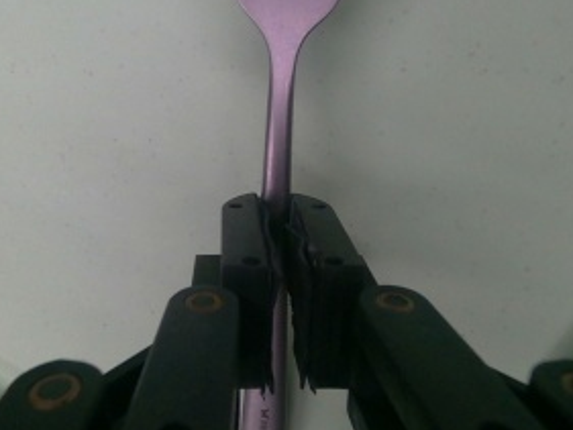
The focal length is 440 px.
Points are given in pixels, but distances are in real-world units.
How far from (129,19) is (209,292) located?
3.54 inches

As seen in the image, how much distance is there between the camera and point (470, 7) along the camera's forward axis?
107 mm

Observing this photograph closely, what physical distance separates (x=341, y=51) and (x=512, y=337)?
0.088 meters

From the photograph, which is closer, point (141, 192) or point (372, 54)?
point (372, 54)

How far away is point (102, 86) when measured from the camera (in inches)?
4.99

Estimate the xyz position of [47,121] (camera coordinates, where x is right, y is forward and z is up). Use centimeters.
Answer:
(-7.6, 13.2, 3.0)

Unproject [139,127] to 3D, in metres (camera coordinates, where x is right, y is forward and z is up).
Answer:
(-0.044, 0.128, 0.026)

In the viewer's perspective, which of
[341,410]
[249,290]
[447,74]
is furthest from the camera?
[341,410]

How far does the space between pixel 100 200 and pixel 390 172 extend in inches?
3.47

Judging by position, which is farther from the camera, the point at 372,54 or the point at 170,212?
the point at 170,212

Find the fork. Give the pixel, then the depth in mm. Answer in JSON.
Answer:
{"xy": [278, 133], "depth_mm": 91}

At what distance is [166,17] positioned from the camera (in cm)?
11.9

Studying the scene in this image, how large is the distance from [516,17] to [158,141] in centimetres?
9.6

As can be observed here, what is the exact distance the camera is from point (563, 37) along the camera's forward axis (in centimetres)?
10.5

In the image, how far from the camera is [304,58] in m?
0.116

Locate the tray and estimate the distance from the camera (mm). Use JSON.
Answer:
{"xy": [9, 113], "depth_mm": 134}

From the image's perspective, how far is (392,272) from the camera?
0.414 feet

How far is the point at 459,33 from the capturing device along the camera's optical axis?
109 mm

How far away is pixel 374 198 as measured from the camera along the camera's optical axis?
0.401ft
